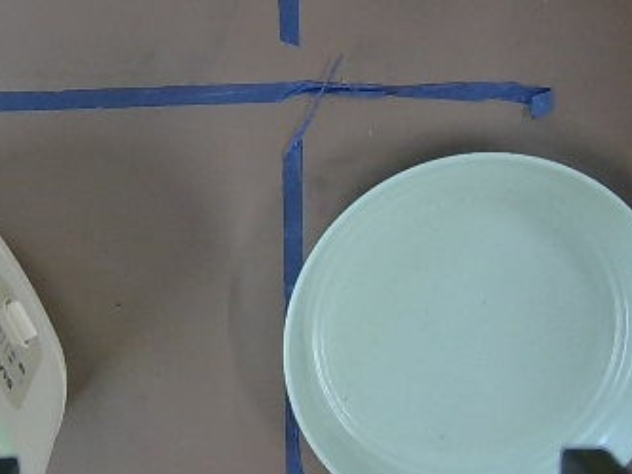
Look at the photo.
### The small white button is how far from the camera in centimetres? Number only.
38.2

